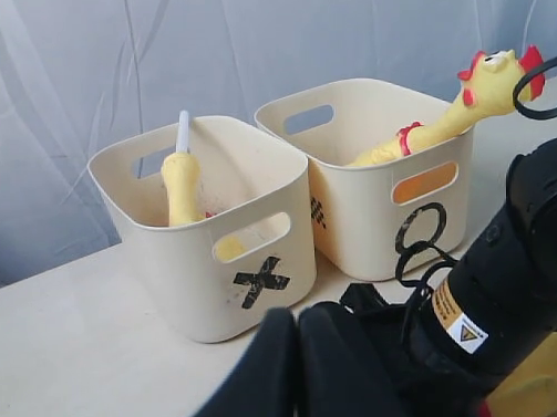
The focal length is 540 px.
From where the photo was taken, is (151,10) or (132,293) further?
(151,10)

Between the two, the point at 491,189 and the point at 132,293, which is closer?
the point at 132,293

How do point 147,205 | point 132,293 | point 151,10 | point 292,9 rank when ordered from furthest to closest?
point 292,9 > point 151,10 > point 147,205 > point 132,293

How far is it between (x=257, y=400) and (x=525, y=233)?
0.22 meters

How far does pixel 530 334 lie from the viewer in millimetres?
293

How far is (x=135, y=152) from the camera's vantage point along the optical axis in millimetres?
657

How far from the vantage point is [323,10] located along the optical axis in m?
0.87

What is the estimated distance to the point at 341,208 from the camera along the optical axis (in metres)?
0.53

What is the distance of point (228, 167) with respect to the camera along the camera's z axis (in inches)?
27.42

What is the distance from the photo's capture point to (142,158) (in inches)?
27.42

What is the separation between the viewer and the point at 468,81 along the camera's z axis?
46.2 centimetres

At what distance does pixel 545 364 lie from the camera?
388mm

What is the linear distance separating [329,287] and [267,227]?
0.379 ft

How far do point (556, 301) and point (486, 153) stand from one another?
56.8 cm

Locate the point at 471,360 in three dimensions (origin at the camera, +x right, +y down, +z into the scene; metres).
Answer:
(0.109, 0.085, 0.308)

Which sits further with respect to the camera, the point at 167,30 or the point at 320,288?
the point at 167,30

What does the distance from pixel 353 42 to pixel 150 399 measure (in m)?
0.66

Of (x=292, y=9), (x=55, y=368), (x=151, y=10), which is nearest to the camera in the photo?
(x=55, y=368)

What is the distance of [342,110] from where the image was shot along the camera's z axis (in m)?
0.74

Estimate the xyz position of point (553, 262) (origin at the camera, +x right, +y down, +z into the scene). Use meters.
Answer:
(0.131, 0.026, 0.259)

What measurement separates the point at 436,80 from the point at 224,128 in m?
0.51

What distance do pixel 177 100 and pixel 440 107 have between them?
40.6cm

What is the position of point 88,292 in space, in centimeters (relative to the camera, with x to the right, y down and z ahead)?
(-22.2, 9.8, 64.7)
